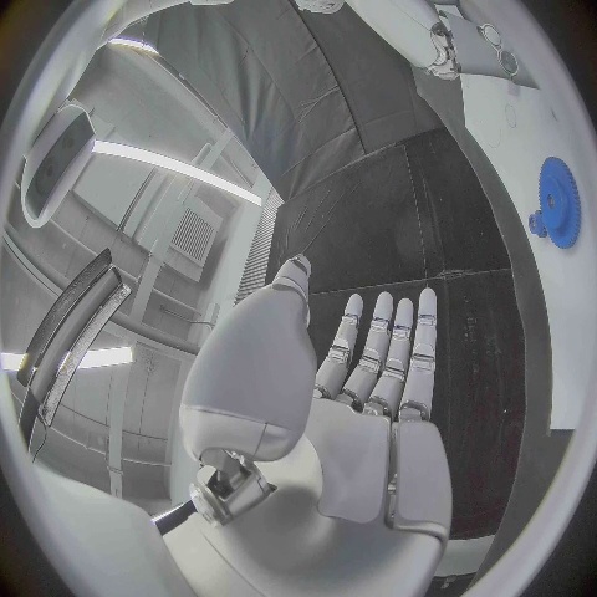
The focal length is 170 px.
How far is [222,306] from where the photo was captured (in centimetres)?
157.6

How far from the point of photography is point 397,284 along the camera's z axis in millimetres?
615

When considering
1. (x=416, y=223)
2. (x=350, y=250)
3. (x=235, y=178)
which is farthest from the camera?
(x=235, y=178)

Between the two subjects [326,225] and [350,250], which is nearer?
[350,250]

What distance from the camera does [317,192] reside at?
1.137 m

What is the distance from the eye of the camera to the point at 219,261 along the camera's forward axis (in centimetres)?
205.3

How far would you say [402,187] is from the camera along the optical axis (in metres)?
0.696

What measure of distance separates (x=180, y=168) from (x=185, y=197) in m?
0.702

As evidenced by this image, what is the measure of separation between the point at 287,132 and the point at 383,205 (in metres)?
0.789

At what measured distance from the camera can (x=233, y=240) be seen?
78.98 inches

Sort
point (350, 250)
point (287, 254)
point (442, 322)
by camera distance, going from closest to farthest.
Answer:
1. point (442, 322)
2. point (350, 250)
3. point (287, 254)

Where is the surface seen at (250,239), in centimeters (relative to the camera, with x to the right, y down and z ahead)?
(-52.9, -50.9, 165.9)

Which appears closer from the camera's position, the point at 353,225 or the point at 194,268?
the point at 353,225

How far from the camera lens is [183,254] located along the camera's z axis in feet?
5.682

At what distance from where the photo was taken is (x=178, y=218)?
162.7 centimetres

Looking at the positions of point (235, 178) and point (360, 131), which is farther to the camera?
point (235, 178)

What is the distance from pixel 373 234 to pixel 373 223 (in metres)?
0.057

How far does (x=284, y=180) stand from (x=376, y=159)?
2.472 feet

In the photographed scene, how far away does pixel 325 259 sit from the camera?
898mm

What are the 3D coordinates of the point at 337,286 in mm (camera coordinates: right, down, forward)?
(173, -53, 793)

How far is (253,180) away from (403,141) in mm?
2048

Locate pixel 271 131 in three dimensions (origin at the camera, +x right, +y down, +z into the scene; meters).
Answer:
(-0.210, -0.954, 0.949)

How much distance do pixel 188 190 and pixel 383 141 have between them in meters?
2.188
